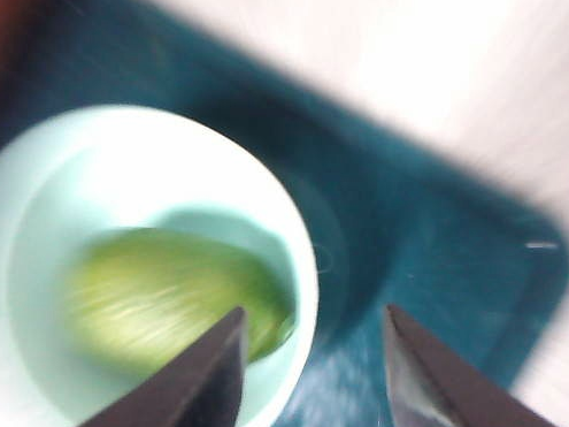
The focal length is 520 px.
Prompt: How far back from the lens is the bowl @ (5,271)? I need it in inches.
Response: ~7.5 inches.

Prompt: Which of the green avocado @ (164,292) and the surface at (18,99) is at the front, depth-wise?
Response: The green avocado @ (164,292).

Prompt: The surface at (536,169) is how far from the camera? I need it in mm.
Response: ~204 millimeters.

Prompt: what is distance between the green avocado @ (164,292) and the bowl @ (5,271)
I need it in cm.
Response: ~6.1 centimeters.

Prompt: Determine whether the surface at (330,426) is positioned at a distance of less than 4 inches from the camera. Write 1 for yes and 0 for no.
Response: 0

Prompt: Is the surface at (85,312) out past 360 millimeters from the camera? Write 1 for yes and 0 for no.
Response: 0

